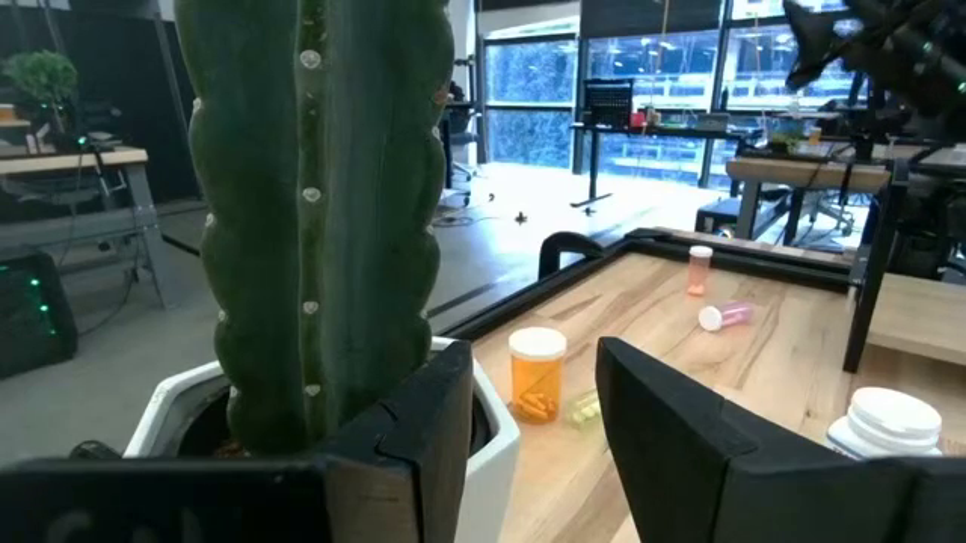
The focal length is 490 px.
Please state the horizontal and vertical adjustment that aligns the gripper's axis with the cactus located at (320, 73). [centimeters] Use a full sentence. The planar move that aligns the end effector with the cactus is 5 centimeters to the left and 6 centimeters up.
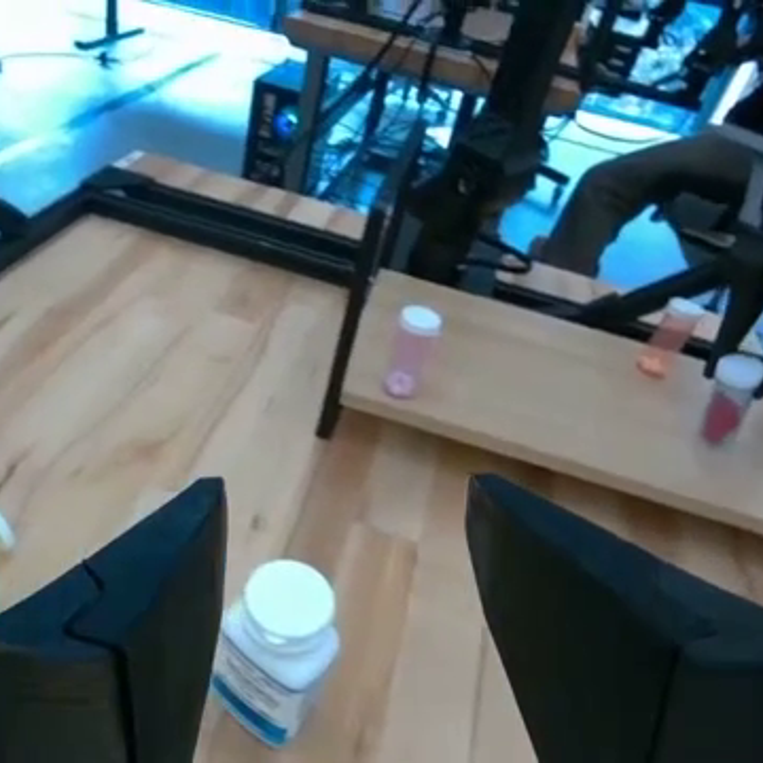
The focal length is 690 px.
Please state the horizontal and vertical adjustment that aligns the gripper's axis with the small white-capped bottle located at (280, 636). [centimeters] Use a full sentence. The planar move that aligns the end effector with the small white-capped bottle located at (280, 636) is 1 centimeter to the left and 13 centimeters down.
